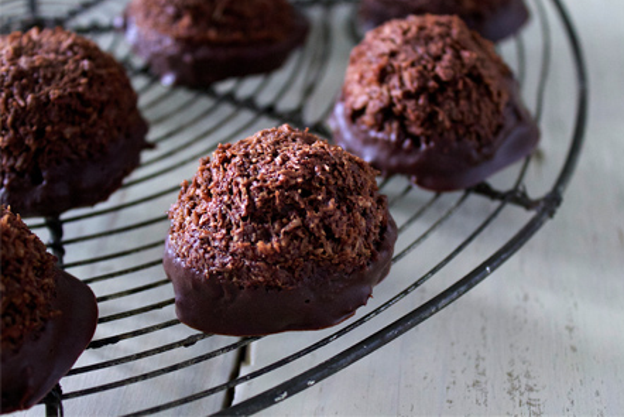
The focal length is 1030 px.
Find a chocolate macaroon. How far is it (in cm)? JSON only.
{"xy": [277, 236], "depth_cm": 21.0}
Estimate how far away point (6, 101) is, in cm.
23.7
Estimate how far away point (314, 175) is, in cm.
21.4
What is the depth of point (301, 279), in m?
0.215
